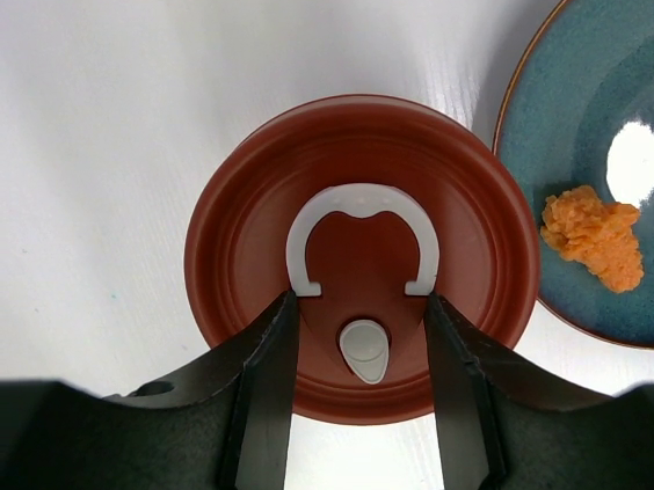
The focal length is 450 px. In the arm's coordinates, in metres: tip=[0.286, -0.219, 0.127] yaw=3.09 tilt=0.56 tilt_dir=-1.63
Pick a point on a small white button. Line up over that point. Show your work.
Small white button: pixel (364, 342)
Spot straight below the gripper: (367, 307)
Error right in the image ≈ 0.000 m
Error up in the image ≈ -0.010 m
Image right, in the arm's axes = (cos(yaw), sin(yaw)) = (cos(3.09), sin(3.09)) = (-0.999, 0.052)
Image up, in the arm's axes = (-sin(yaw), cos(yaw)) = (-0.052, -0.999)
Move = error right * image right + error up * image up = 0.000 * (-0.999, 0.052) + (-0.010) * (-0.052, -0.999) = (0.001, 0.010) m
New position = tip + move = (0.286, -0.219) + (0.001, 0.010) = (0.287, -0.209) m
Distance to move = sqrt(0.001^2 + 0.010^2) = 0.010 m
Lined up already (within 0.02 m)? 0.010 < 0.02, so yes
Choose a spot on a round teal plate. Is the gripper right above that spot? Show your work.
Round teal plate: pixel (622, 104)
Spot straight below the gripper: (367, 307)
Error right in the image ≈ 0.130 m
Error up in the image ≈ 0.067 m
Image right, in the arm's axes = (cos(yaw), sin(yaw)) = (cos(3.09), sin(3.09)) = (-0.999, 0.052)
Image up, in the arm's axes = (-sin(yaw), cos(yaw)) = (-0.052, -0.999)
Move = error right * image right + error up * image up = 0.130 * (-0.999, 0.052) + 0.067 * (-0.052, -0.999) = (-0.133, -0.060) m
New position = tip + move = (0.286, -0.219) + (-0.133, -0.060) = (0.153, -0.279) m
Distance to move = sqrt((-0.133)^2 + (-0.060)^2) = 0.146 m
Lined up (within 0.02 m)? 0.146 >= 0.02, so no
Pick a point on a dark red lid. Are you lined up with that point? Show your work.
Dark red lid: pixel (339, 140)
Spot straight below the gripper: (367, 307)
Error right in the image ≈ -0.009 m
Error up in the image ≈ 0.054 m
Image right, in the arm's axes = (cos(yaw), sin(yaw)) = (cos(3.09), sin(3.09)) = (-0.999, 0.052)
Image up, in the arm's axes = (-sin(yaw), cos(yaw)) = (-0.052, -0.999)
Move = error right * image right + error up * image up = -0.009 * (-0.999, 0.052) + 0.054 * (-0.052, -0.999) = (0.006, -0.054) m
New position = tip + move = (0.286, -0.219) + (0.006, -0.054) = (0.292, -0.273) m
Distance to move = sqrt(0.006^2 + (-0.054)^2) = 0.054 m
Lined up (within 0.02 m)? 0.054 >= 0.02, so no
